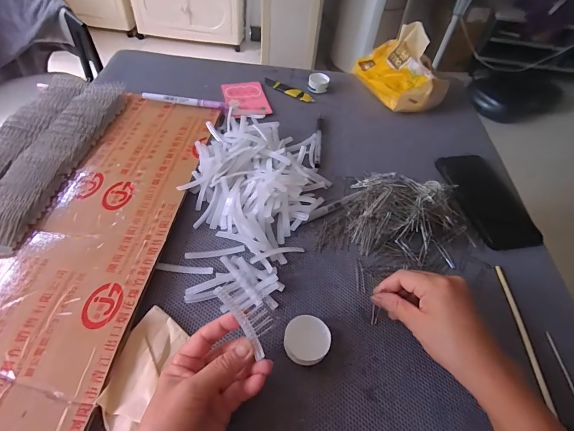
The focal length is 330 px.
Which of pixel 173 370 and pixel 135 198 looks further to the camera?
pixel 135 198

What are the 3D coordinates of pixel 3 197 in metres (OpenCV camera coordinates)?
(-0.331, -0.021, 0.390)

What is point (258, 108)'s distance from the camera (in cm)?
56.4

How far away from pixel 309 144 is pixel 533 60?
2.489 metres

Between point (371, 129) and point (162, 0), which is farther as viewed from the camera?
point (162, 0)

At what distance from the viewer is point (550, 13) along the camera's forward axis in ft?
6.635

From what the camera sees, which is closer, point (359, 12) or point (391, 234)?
point (391, 234)

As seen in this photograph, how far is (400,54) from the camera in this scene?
59.2cm

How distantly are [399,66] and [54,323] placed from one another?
2.036 ft

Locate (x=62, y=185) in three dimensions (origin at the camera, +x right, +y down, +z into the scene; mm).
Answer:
(-279, -37, 414)

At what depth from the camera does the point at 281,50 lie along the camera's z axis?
1.851m

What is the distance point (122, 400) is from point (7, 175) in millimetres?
315

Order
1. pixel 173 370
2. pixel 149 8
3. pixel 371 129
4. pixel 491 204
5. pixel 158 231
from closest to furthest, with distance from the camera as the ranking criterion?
pixel 173 370, pixel 158 231, pixel 491 204, pixel 371 129, pixel 149 8

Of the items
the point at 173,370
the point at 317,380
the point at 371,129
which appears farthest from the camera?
the point at 371,129

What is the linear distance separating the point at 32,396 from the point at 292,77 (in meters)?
0.613

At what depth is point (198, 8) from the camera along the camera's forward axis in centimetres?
207.7

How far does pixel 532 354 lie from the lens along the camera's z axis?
1.117ft

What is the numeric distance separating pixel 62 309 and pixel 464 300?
1.201 feet

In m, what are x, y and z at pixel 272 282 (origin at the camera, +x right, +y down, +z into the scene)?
(-0.016, 0.072, 0.358)

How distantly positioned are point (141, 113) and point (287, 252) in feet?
1.083

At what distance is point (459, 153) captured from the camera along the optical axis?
1.758ft

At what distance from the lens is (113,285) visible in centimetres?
33.9

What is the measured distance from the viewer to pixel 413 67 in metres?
0.575
